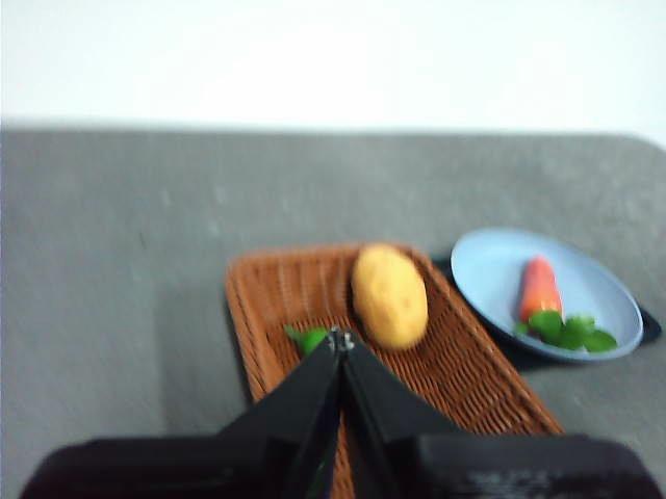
Question: How far away does the wicker basket near (x=457, y=365) sit from the point where this was shot?
Answer: 39.4 cm

Question: Which is farther away in this picture, the spot at pixel (x=439, y=327) or the spot at pixel (x=509, y=426)?
Answer: the spot at pixel (x=439, y=327)

Question: What's the z-distance of the spot at pixel (x=307, y=201) from the camera?
Answer: 63.7 cm

Question: Does the spot at pixel (x=229, y=17) sit beyond the 100 cm mark from the camera? Answer yes or no.
Answer: no

Question: For the spot at pixel (x=170, y=119) and the spot at pixel (x=547, y=250), whose distance to the camera is larger?
Answer: the spot at pixel (x=170, y=119)

Question: Is the camera more than 100 cm away from the spot at pixel (x=40, y=191)? Answer yes or no.
Answer: no

Question: What is the true 3D distance from the wicker basket near (x=457, y=365) to the spot at pixel (x=229, y=17)?
Answer: 55.1 cm

